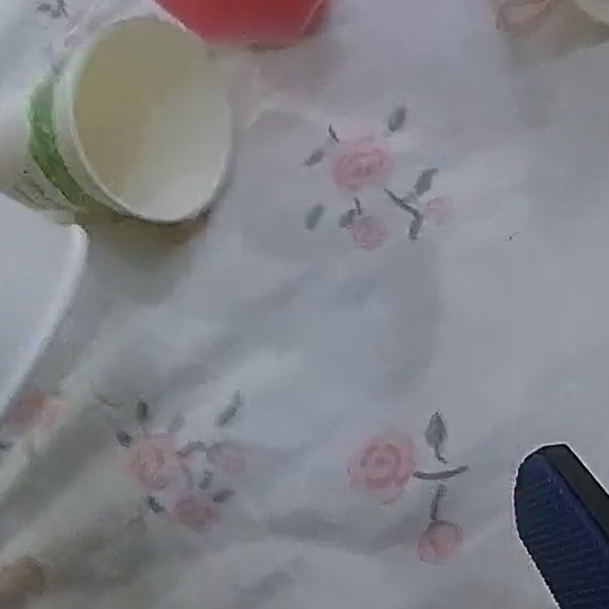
- width of the white cup at pixel (130,128): 0.080 metres
- the white cup at pixel (130,128) distance from lens: 0.235 metres
